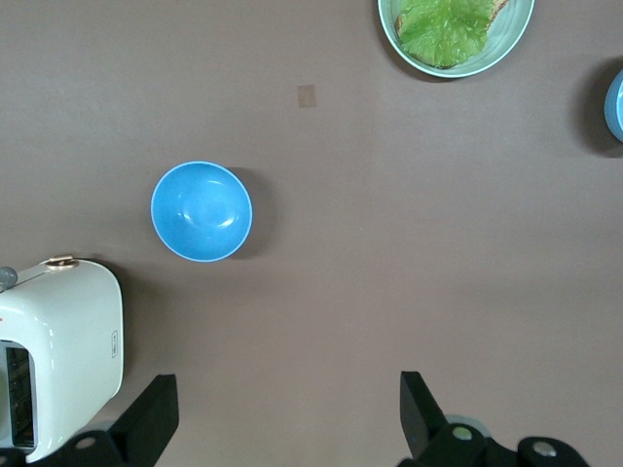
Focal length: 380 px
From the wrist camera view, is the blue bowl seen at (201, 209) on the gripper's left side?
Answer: Yes
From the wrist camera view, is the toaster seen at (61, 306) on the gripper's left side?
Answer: Yes
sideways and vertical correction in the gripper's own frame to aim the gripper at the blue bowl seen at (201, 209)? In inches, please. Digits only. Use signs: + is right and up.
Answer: -6, 3
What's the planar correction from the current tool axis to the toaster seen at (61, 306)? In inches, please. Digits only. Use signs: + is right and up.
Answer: -12, -2
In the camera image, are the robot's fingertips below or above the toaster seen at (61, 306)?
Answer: Below
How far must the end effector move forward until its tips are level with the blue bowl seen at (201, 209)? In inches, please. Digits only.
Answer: 15
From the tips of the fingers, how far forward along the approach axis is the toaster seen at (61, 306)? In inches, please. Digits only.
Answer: 11
